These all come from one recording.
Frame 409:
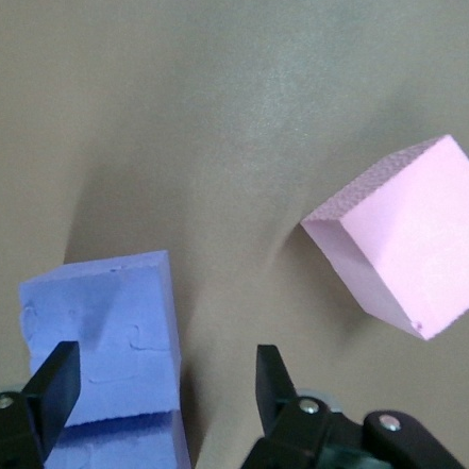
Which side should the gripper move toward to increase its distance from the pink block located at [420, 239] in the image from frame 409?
left

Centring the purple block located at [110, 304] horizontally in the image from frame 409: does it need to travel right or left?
right

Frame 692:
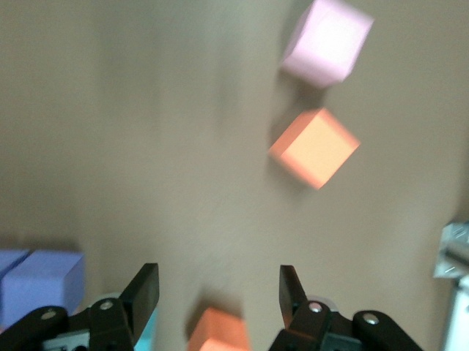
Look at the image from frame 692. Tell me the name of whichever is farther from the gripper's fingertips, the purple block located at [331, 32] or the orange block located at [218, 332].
the purple block

